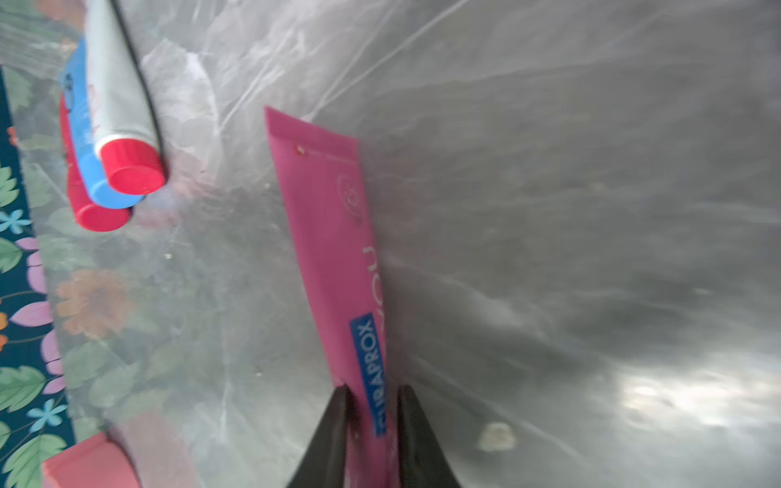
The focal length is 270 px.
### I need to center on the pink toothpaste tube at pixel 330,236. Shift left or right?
left

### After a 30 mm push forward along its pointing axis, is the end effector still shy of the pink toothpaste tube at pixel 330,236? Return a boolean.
false

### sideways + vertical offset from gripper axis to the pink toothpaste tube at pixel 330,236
left 15 mm / up 53 mm

